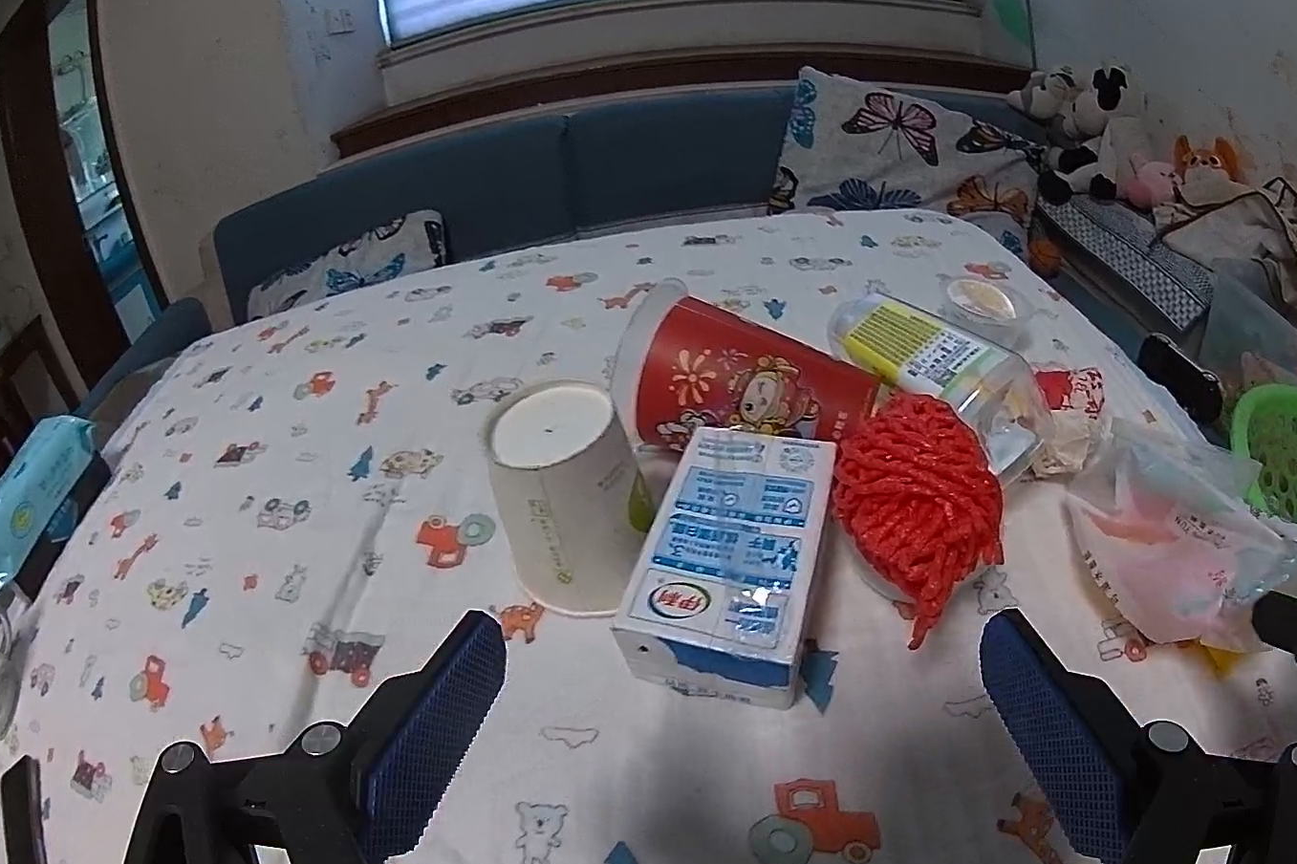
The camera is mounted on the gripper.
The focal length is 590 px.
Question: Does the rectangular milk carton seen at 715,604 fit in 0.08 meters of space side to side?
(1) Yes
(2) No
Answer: 1

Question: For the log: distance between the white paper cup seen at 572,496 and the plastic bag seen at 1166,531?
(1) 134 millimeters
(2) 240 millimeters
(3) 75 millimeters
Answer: 2

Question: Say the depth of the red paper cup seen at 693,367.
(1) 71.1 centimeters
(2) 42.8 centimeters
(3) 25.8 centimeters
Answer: 3

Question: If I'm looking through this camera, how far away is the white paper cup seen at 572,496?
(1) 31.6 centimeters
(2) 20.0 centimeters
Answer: 2

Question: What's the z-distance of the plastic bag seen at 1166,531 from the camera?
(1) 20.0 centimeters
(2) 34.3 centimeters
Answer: 1

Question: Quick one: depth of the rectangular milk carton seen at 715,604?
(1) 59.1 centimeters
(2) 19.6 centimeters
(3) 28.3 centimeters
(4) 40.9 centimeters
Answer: 2

